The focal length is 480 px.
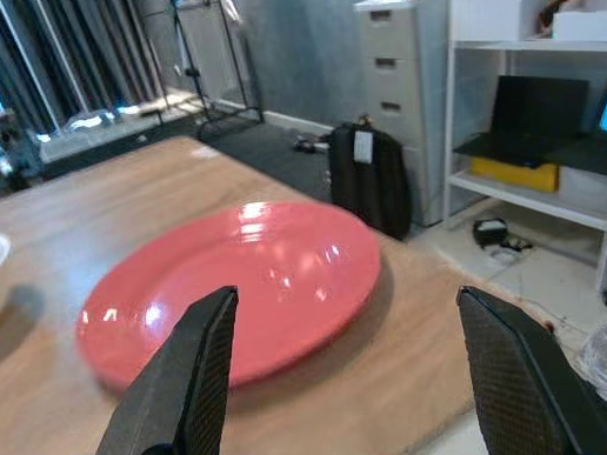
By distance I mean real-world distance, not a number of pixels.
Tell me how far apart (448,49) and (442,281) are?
3.865 feet

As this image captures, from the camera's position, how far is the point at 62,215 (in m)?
0.548

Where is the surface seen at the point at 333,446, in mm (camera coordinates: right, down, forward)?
(13, 95, 203)

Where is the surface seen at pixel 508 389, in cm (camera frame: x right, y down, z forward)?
(3.5, 2.8, 8.1)

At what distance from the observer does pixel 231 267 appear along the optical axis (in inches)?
13.73

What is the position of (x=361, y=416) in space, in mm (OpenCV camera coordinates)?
(26, 86, 214)

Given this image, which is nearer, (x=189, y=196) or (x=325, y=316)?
(x=325, y=316)

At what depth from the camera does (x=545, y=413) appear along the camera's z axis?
0.224ft

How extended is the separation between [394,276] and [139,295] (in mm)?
173

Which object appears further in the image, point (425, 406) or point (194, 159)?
point (194, 159)

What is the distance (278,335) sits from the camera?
10.25 inches

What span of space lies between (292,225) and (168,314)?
0.399ft

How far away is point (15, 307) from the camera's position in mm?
366

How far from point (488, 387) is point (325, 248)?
0.817ft

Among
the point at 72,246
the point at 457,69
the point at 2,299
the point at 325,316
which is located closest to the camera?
the point at 325,316

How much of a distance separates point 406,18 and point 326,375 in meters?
1.204

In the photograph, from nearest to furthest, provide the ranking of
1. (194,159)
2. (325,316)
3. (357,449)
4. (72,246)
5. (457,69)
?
(357,449) → (325,316) → (72,246) → (194,159) → (457,69)

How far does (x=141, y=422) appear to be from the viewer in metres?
0.068

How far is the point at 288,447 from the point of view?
206 mm

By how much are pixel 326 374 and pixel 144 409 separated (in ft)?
0.586

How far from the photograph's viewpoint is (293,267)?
0.328 meters

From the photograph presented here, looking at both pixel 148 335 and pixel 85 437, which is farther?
pixel 148 335

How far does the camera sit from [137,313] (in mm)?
309
